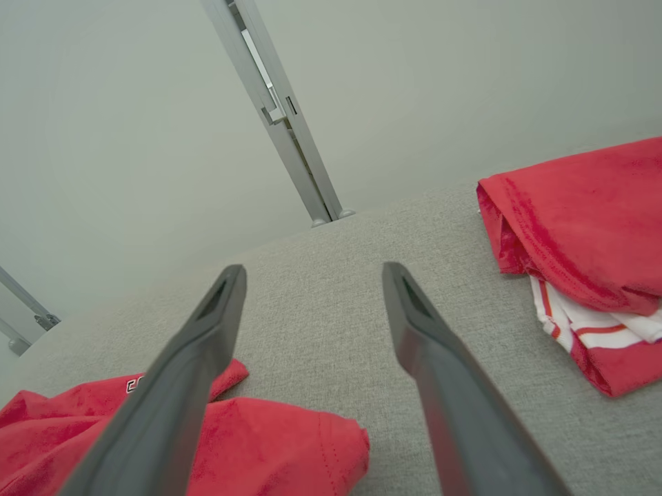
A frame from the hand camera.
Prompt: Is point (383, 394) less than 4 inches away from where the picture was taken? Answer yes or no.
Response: no

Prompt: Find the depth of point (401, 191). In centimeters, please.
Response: Point (401, 191) has a depth from the camera of 73.1 centimeters.

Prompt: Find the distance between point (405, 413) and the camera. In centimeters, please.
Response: In this image, the depth of point (405, 413) is roughly 20.6 centimeters.

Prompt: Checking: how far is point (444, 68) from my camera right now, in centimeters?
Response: Point (444, 68) sits 59.8 centimeters from the camera.

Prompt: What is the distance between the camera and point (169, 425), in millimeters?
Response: The camera is separated from point (169, 425) by 61 millimeters.

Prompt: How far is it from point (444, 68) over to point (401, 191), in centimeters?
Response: The segment joining point (444, 68) and point (401, 191) has a length of 23.7 centimeters.

